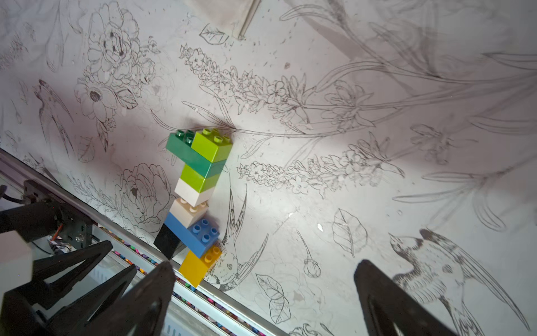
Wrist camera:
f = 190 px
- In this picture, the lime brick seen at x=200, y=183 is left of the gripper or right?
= left
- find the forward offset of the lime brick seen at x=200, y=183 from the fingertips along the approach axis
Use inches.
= 4.7
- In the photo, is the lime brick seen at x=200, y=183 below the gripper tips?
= no
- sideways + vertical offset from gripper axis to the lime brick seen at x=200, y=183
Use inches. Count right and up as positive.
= [-2.9, -1.0]
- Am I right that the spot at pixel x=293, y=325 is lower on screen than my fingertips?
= yes
